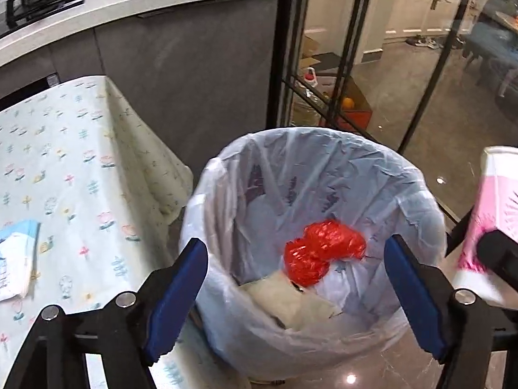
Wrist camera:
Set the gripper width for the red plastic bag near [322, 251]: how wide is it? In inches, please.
around 2.8 in
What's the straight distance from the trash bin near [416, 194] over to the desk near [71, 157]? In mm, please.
around 403 mm
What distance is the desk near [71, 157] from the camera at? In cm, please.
around 27.0 cm
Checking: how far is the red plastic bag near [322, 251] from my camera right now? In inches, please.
around 15.9 in
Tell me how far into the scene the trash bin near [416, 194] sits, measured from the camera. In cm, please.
around 30.4 cm
